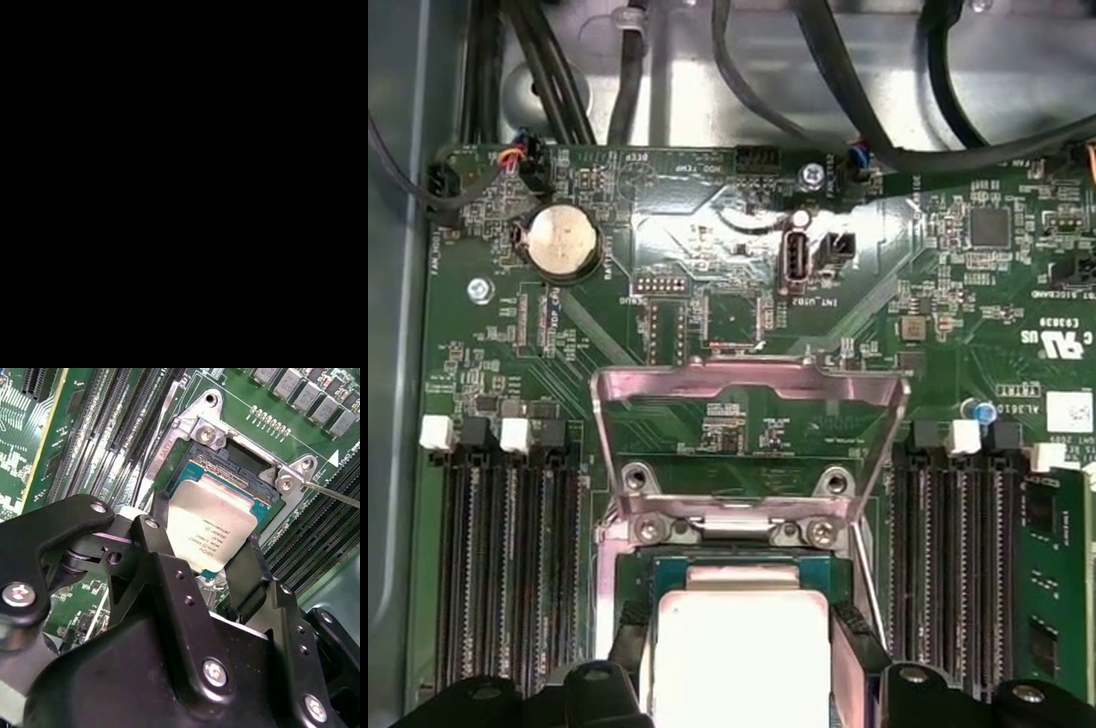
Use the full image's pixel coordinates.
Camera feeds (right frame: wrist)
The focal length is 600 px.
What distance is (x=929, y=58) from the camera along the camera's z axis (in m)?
0.189

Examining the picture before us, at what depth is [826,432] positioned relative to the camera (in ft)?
0.557

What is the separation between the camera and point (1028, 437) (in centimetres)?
17.2

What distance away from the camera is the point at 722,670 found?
5.32 inches

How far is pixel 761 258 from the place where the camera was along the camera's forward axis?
6.83 inches

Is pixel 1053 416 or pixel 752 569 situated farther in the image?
pixel 1053 416

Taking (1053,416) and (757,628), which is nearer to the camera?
(757,628)

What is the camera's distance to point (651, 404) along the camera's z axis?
0.168 meters

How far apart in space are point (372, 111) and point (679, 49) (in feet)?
0.313

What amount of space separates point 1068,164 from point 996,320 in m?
0.046

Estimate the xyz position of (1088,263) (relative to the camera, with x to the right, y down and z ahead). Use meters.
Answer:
(0.097, -0.027, 0.166)

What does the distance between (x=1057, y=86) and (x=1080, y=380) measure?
95 millimetres

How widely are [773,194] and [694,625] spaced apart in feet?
0.387

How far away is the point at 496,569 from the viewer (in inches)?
6.32

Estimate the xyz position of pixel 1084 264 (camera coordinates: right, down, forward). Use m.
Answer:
(0.096, -0.027, 0.167)

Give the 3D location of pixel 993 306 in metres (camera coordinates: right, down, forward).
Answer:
(0.075, -0.017, 0.175)

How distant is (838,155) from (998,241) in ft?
0.172

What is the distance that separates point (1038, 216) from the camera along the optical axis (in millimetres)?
178

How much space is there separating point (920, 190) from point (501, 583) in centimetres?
16.3

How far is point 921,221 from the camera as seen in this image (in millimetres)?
176

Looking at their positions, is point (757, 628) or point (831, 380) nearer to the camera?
point (757, 628)
